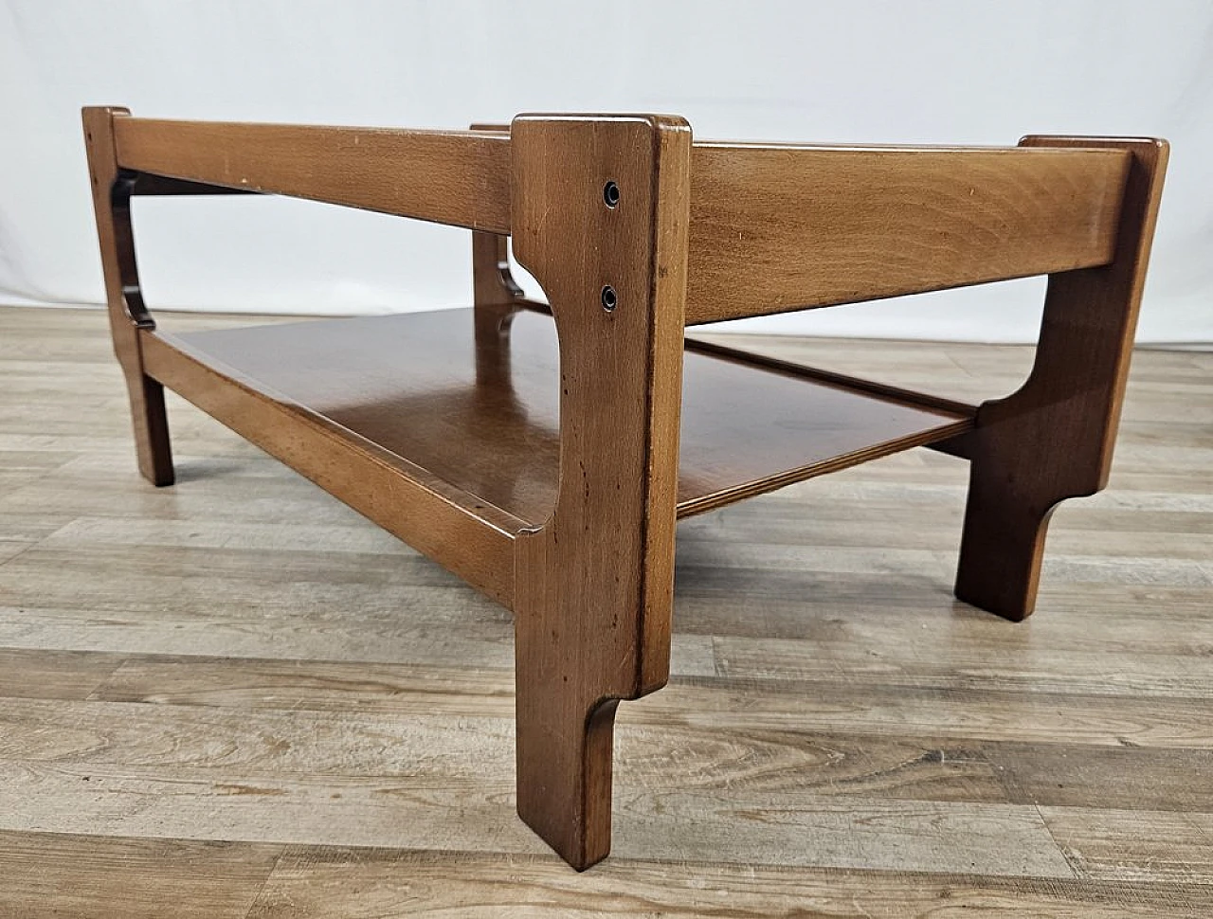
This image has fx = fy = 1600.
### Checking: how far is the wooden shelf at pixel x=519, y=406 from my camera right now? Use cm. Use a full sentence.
Looking through the camera, the wooden shelf at pixel x=519, y=406 is about 132.4 cm away.

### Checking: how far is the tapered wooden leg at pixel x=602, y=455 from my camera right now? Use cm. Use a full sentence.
Looking through the camera, the tapered wooden leg at pixel x=602, y=455 is about 94.0 cm away.

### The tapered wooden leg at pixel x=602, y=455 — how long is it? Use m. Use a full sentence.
The longest visible dimension of the tapered wooden leg at pixel x=602, y=455 is 0.436 m.

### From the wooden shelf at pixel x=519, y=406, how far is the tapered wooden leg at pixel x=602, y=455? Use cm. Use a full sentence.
From the wooden shelf at pixel x=519, y=406 to the tapered wooden leg at pixel x=602, y=455 it is 39.3 cm.

